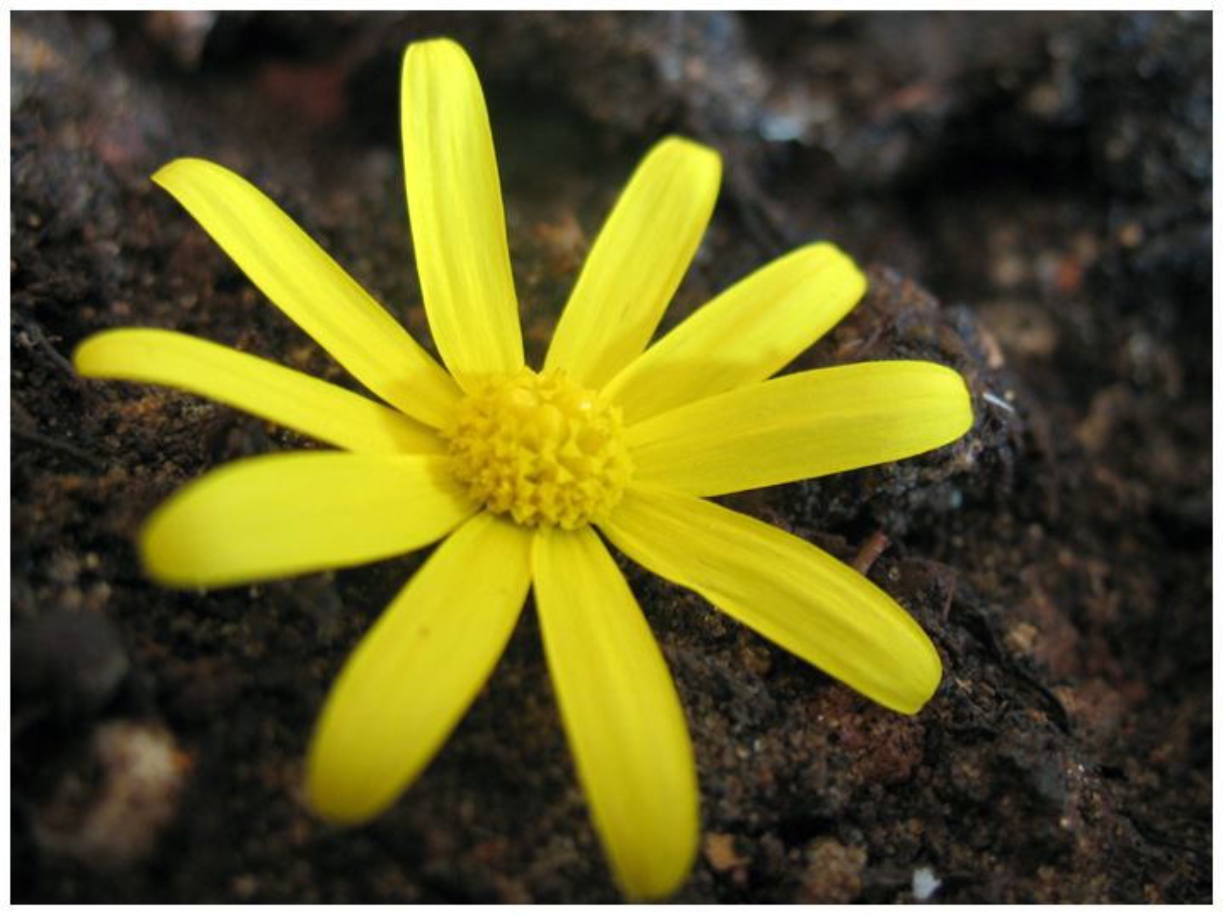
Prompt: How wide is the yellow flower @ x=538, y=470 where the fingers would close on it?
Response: 39 mm

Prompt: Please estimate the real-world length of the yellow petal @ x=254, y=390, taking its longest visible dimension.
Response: 15 mm

